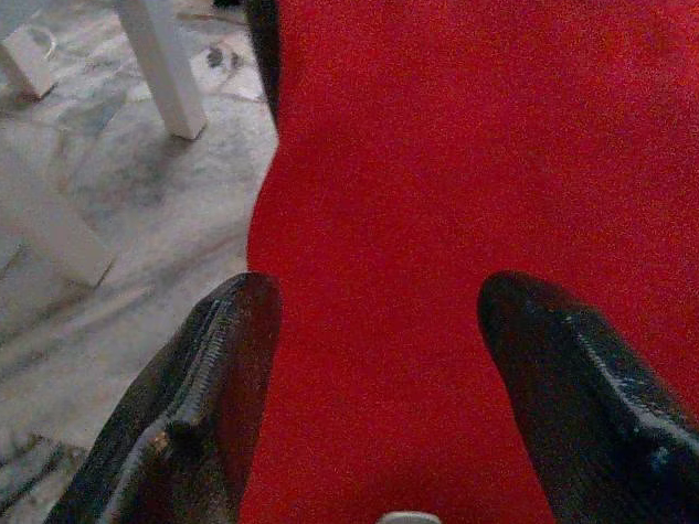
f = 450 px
the spot at column 117, row 63 depth estimate = 843 millimeters
closer one (the spot at column 205, row 279, the spot at column 256, row 159) = The spot at column 205, row 279
camera depth of the spot at column 92, row 85 = 817 millimeters
depth reading for the spot at column 114, row 182 = 709 millimeters
the spot at column 92, row 85 to the spot at column 82, row 359 straight line = 524 millimeters
less depth (the spot at column 30, row 120 vs the spot at column 82, row 359) = The spot at column 82, row 359
3D dist the spot at column 117, row 63 to the spot at column 256, row 159 = 364 millimeters
